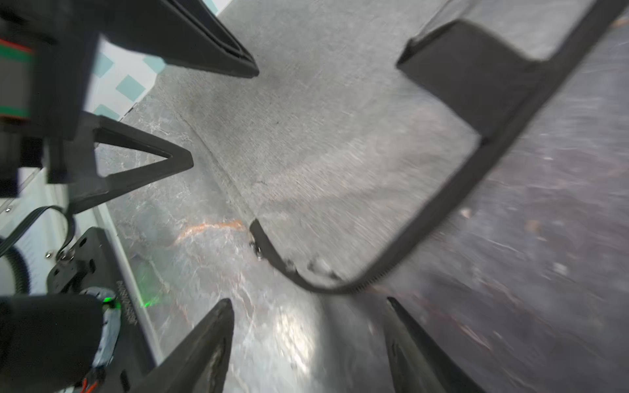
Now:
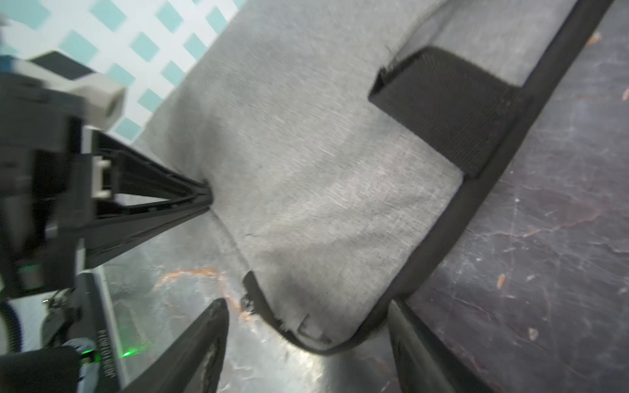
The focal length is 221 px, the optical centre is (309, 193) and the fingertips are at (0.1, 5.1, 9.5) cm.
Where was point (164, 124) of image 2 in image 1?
[176, 74]
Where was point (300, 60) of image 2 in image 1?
[328, 31]
